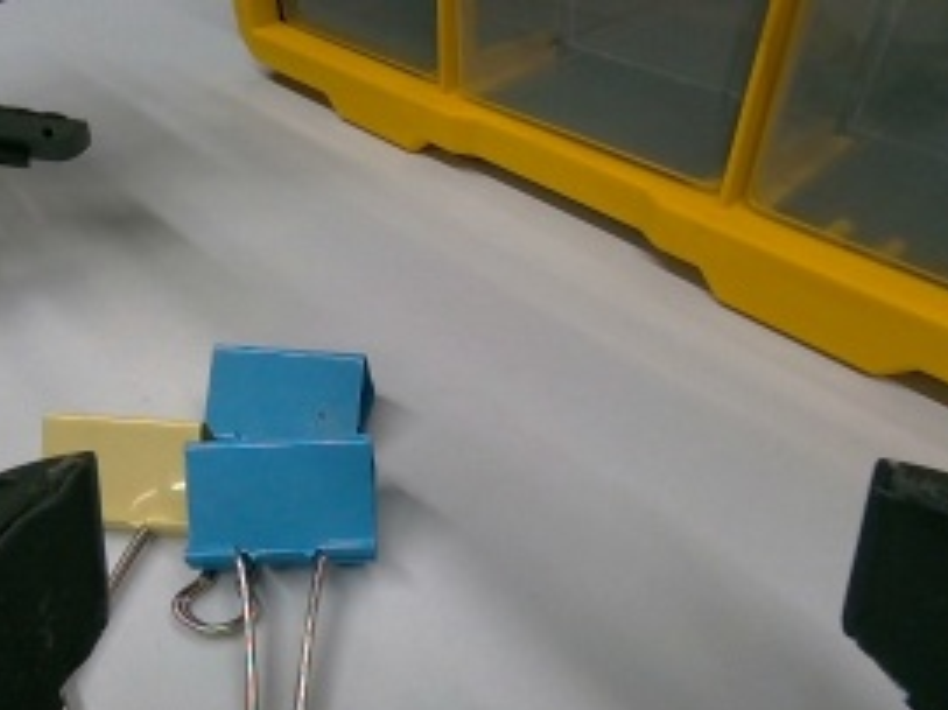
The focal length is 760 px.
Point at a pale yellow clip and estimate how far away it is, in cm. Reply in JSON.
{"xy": [138, 445], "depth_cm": 18.1}
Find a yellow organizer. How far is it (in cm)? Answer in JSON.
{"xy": [869, 152], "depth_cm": 18.7}
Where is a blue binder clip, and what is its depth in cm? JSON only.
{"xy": [281, 498], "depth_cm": 16.7}
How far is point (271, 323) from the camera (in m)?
0.24
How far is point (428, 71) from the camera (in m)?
0.29
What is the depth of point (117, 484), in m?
0.18
